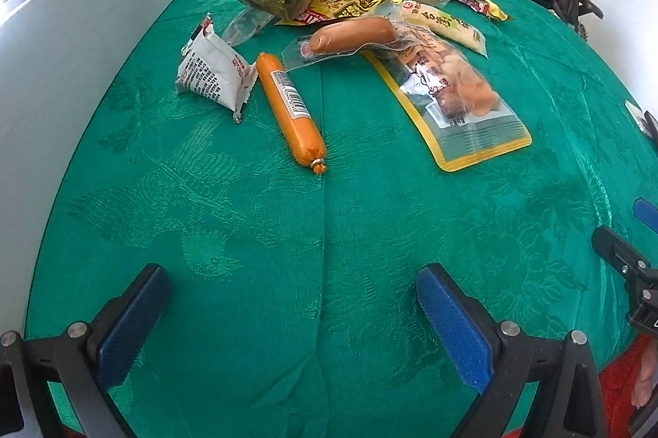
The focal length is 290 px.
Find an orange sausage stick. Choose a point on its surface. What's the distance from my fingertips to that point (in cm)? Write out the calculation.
Where the fingertips would meet: at (290, 259), depth ≈ 13.1 cm
Orange sausage stick: at (296, 123), depth ≈ 14.0 cm
Ahead = object depth - fingertip depth = 14.0 - 13.1 = 0.9 cm
Right of the fingertips ≈ 0.3 cm
Down from the fingertips ≈ -6.4 cm
Total distance = √(ahead² + right² + down²) = √(0.9² + 0.3² + (-6.4)²) = 6.5 cm
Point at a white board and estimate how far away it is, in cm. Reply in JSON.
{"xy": [79, 46], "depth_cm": 14.1}
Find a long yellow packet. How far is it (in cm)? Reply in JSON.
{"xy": [480, 4], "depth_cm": 28.0}
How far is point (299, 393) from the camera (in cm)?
8.5
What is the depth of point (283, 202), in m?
0.131
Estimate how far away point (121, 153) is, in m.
0.150
